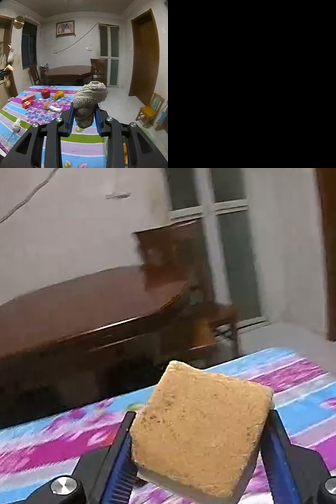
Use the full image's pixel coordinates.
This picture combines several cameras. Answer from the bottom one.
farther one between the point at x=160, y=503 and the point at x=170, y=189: The point at x=170, y=189.
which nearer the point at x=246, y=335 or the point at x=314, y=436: The point at x=314, y=436.
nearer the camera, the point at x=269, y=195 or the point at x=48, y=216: The point at x=48, y=216.
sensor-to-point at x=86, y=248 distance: 2.1 meters.
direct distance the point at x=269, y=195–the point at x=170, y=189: 0.7 meters.
